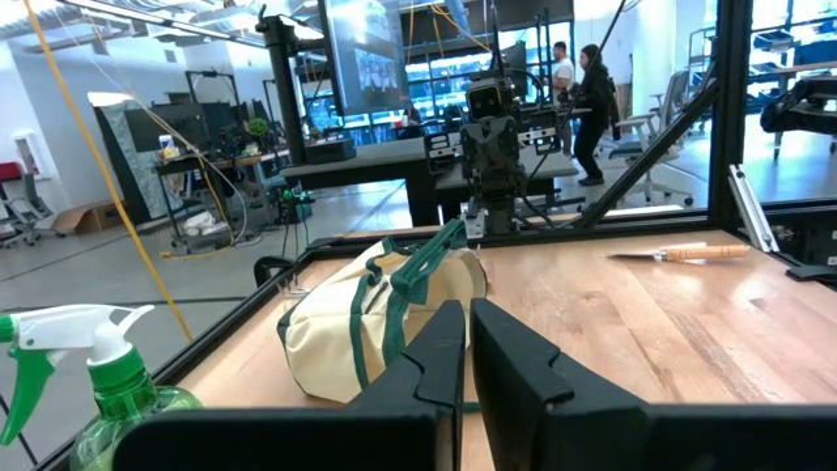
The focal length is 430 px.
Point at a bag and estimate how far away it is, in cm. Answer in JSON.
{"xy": [349, 327], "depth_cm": 33.7}
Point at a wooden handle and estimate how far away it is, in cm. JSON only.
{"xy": [722, 250], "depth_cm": 57.8}
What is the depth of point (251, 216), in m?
4.805
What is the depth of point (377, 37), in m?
1.296
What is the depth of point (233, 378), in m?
0.460
